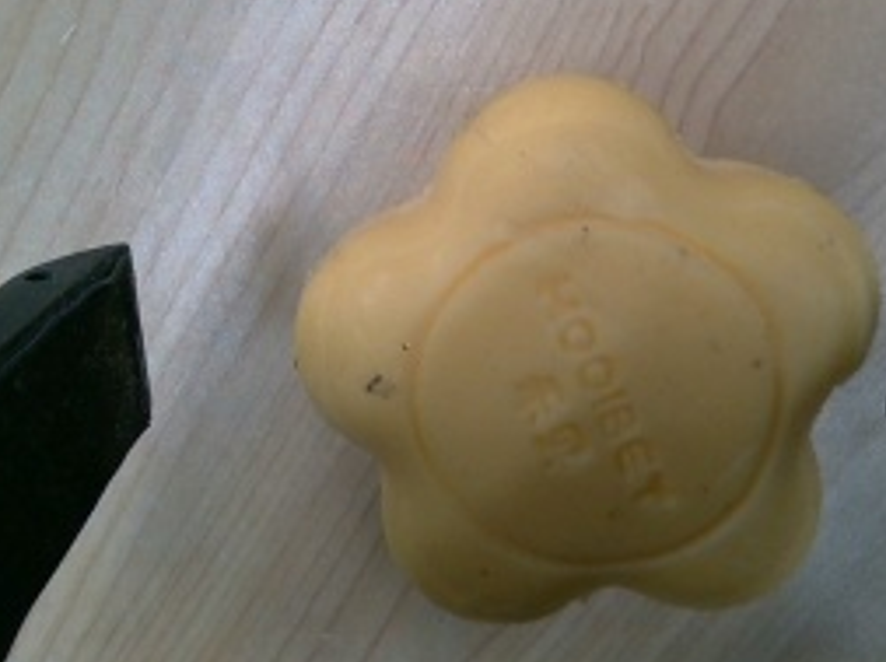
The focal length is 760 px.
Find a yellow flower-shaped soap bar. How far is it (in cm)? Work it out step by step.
Pixel: (583, 331)
Endpoints: (336, 247), (817, 493)
Size in the image = sqrt((817 - 336)**2 + (493 - 247)**2) = 540 px
Actual size ~ 6.0 cm
Depth = focal length * actual size / size in the image = 760 * 6.0 / 540 = 8.4 cm
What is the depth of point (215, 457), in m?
0.123
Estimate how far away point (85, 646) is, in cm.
13.1
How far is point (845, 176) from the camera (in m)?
0.108
